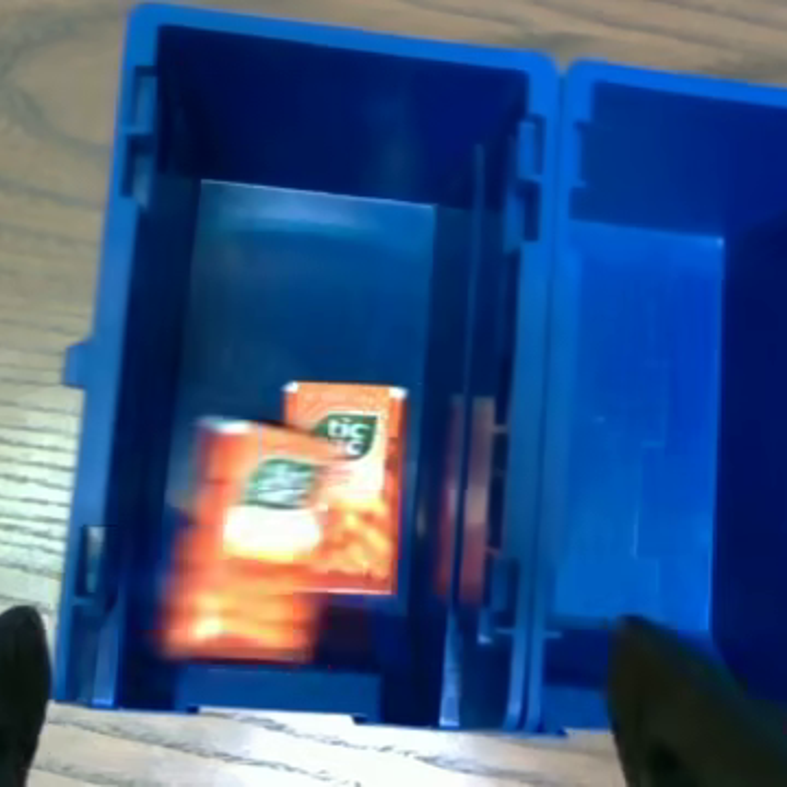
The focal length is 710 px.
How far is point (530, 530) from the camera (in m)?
0.149
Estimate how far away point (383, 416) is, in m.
0.198
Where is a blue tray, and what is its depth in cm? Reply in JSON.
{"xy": [661, 259], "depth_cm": 24.2}
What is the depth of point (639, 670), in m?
0.082
